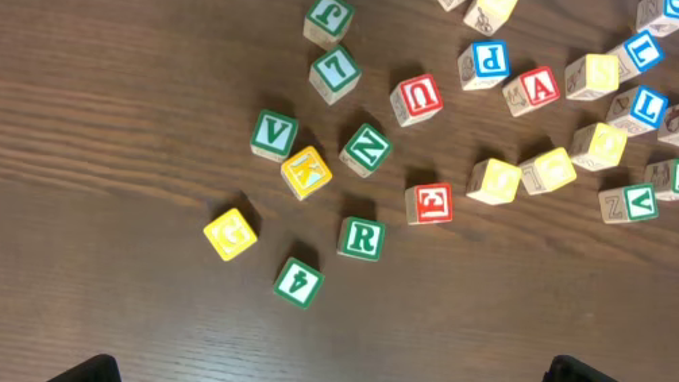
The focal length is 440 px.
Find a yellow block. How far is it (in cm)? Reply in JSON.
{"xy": [555, 166], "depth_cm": 36.5}
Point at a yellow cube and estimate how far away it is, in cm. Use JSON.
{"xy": [231, 234], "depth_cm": 33.2}
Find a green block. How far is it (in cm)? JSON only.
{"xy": [300, 281], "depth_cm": 33.7}
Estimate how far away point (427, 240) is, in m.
0.381
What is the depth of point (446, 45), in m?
0.392
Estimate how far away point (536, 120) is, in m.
0.398
